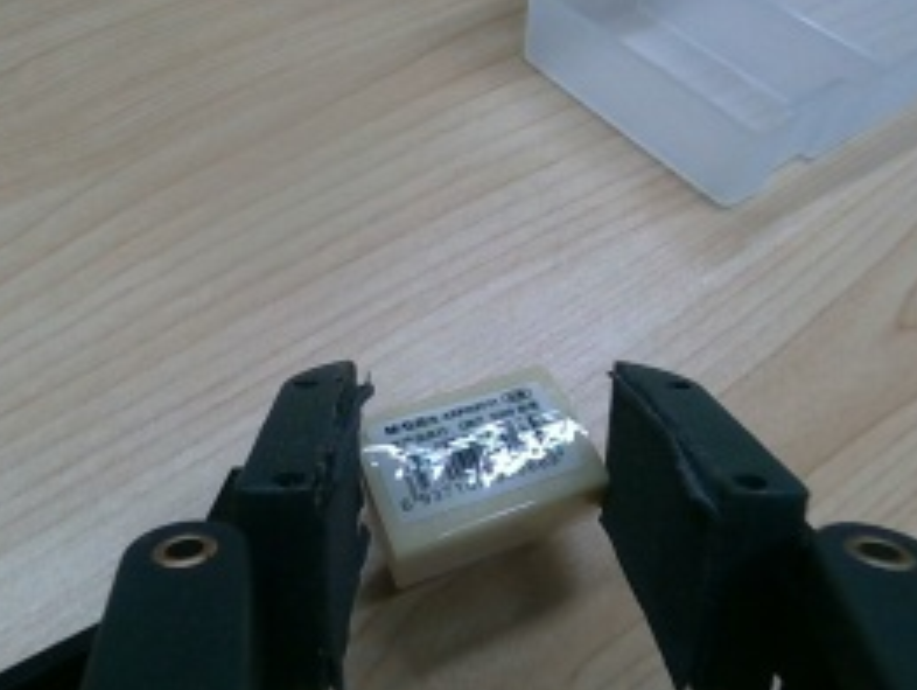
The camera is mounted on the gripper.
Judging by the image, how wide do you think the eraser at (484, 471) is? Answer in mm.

Approx. 28 millimetres

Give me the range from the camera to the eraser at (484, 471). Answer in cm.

Approx. 9.2 centimetres

